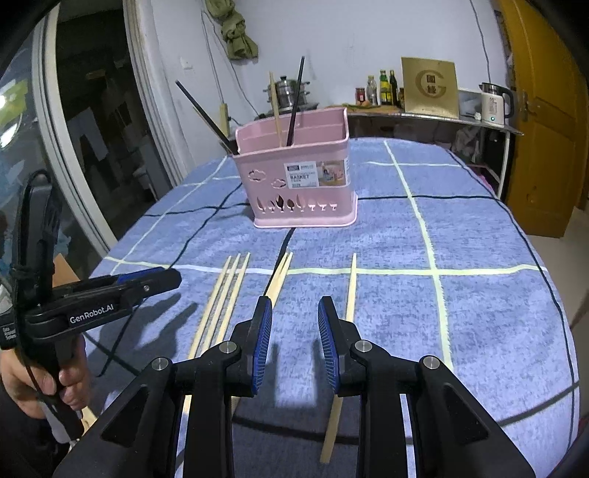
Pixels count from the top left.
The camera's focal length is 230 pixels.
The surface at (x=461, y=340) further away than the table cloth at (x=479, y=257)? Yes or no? no
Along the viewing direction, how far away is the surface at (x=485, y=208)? 244 millimeters
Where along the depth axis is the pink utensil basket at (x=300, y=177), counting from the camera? 261 millimeters
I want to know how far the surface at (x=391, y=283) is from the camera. 198 millimeters
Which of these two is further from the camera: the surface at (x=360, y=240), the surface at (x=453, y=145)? the surface at (x=453, y=145)
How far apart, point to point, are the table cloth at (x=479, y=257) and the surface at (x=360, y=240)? 145 millimeters
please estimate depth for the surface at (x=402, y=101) 1092 millimeters
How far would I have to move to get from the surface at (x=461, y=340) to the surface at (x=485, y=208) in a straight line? 229 millimeters
